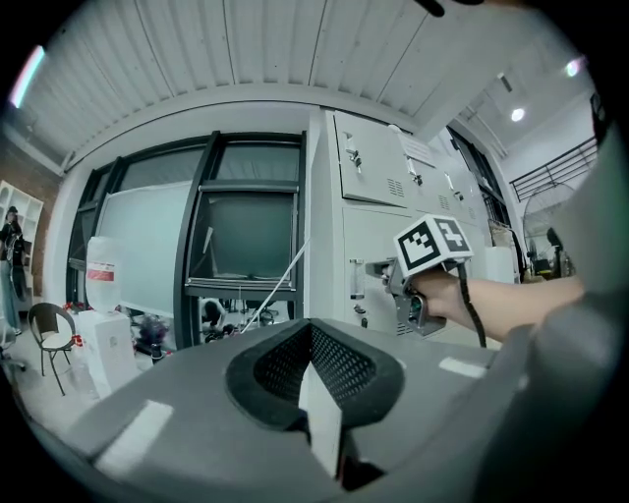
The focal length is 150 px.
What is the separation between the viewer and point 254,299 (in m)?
0.954

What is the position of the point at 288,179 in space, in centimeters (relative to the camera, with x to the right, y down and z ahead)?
(-24.2, -69.9, 135.8)

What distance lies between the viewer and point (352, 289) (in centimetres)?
37.6

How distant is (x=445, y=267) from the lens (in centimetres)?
19.4

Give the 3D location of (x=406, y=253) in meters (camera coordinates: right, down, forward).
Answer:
(0.136, 0.005, 0.196)

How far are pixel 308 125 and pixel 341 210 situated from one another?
1.392 m

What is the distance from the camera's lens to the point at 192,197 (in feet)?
3.177

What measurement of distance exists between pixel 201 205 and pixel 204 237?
27.1 centimetres

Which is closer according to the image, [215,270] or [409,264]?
[409,264]

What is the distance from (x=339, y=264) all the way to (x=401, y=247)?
0.193 metres

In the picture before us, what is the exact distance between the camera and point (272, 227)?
3.903 feet

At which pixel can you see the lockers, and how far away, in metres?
(367, 214), 0.422 metres

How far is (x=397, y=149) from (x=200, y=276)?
1548mm

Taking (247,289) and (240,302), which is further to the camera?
(240,302)

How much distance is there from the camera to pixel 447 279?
17.9cm

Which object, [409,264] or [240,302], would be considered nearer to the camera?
[409,264]

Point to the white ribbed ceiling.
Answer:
(247, 50)

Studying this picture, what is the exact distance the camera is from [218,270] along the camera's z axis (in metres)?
1.100

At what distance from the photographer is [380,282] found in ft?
1.288
